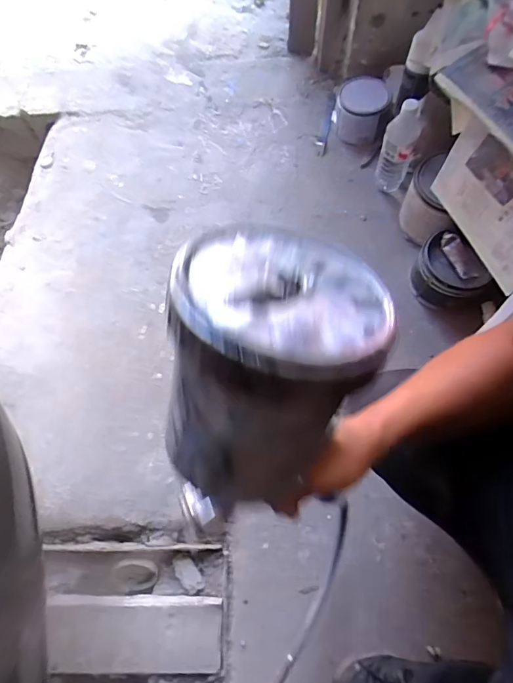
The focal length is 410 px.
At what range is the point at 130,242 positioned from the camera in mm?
1010

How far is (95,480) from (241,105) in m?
1.02

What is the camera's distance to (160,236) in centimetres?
100.6

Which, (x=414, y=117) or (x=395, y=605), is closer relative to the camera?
(x=395, y=605)

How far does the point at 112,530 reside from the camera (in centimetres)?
77.5

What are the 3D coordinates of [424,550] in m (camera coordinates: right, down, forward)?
(0.293, 0.367, 0.722)

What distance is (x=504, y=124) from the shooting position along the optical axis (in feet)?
1.91

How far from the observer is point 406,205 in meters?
0.89

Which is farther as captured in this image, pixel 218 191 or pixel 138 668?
pixel 218 191

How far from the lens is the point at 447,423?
15.38 inches

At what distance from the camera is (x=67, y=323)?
3.032ft

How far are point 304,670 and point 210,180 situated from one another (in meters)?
1.04

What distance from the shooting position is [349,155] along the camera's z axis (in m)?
1.06

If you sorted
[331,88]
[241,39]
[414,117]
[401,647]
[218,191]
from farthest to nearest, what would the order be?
1. [241,39]
2. [331,88]
3. [218,191]
4. [414,117]
5. [401,647]

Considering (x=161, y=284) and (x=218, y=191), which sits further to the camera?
(x=218, y=191)

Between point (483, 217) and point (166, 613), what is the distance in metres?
0.84

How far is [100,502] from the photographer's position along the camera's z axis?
2.558ft

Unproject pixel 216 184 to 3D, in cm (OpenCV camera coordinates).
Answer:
(-10.2, -39.8, 104.5)

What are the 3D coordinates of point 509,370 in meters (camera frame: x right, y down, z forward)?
(0.240, 0.027, 0.391)

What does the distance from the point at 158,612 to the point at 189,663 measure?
0.09 metres

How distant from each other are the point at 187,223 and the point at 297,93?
1.666 ft

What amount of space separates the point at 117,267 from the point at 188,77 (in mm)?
632

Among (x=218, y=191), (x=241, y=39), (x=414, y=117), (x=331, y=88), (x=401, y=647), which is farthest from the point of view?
(x=241, y=39)
